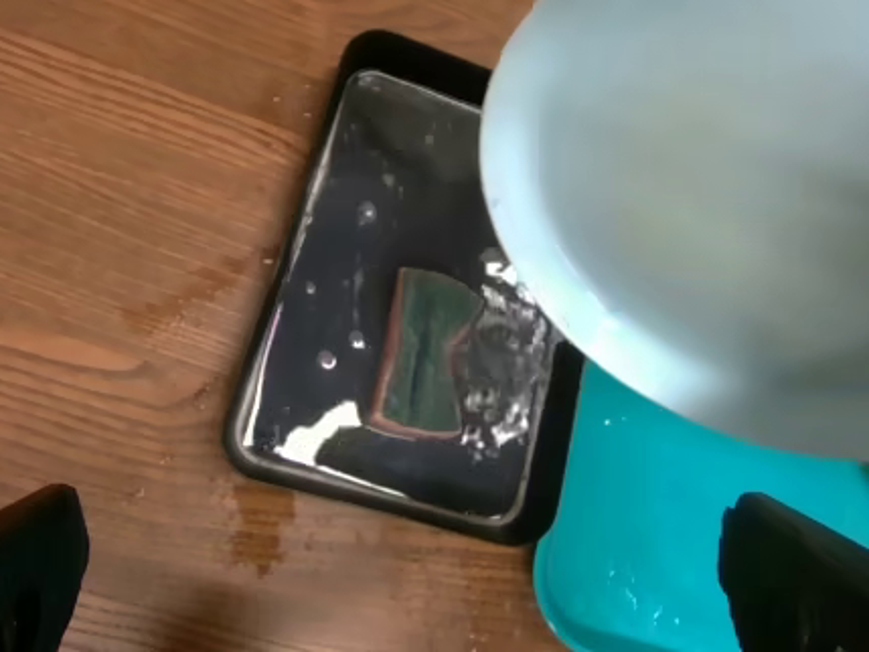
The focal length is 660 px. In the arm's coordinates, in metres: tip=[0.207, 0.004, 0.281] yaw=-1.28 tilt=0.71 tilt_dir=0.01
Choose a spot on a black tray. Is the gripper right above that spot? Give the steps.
Black tray: pixel (391, 215)
Spot straight below the gripper: (284, 458)
Error right in the image ≈ 0.058 m
Error up in the image ≈ 0.146 m
Image right, in the arm's axes = (cos(yaw), sin(yaw)) = (cos(-1.28), sin(-1.28)) = (0.287, -0.958)
Image up, in the arm's axes = (-sin(yaw), cos(yaw)) = (0.958, 0.287)
Move = error right × image right + error up × image up = 0.058 × (0.287, -0.958) + 0.146 × (0.958, 0.287) = (0.157, -0.014) m
Target = tip + move = (0.207, 0.004) + (0.157, -0.014) = (0.364, -0.010) m
Length of the move = √(0.157² + (-0.014)²) = 0.158 m
Lined up (within 0.02 m)? 0.158 ≥ 0.02, so no
